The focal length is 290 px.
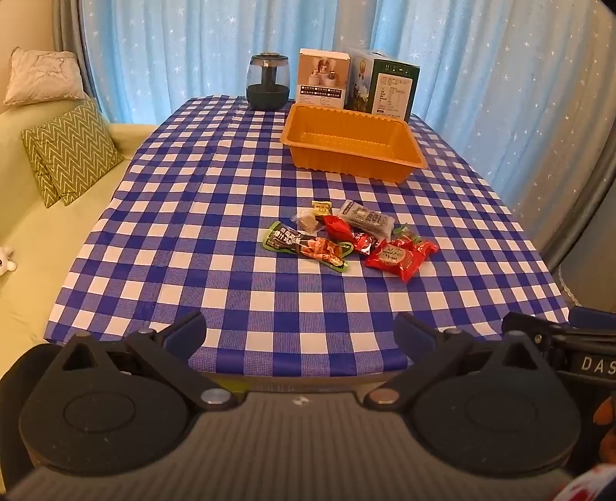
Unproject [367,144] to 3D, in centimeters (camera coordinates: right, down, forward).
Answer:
(15.8, -23.6, 64.1)

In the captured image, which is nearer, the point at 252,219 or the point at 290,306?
the point at 290,306

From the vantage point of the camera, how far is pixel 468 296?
354 mm

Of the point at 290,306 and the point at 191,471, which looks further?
the point at 290,306

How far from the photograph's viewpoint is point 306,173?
535mm

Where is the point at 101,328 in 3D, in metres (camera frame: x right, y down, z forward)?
(-0.238, 0.101, 0.275)

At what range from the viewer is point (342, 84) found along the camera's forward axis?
0.684m

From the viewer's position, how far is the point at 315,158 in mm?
509

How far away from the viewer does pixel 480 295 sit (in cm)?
35.7

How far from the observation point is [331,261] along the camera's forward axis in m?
0.369

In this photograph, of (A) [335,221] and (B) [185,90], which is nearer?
(A) [335,221]

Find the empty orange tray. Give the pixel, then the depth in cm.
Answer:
[352, 141], 64.3 cm

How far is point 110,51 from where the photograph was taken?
3.030 ft

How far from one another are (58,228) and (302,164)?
3.233 feet

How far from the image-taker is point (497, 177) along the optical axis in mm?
994

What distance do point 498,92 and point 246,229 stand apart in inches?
40.78

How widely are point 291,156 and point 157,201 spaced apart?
28.0cm

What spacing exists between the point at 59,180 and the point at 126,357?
1267 millimetres
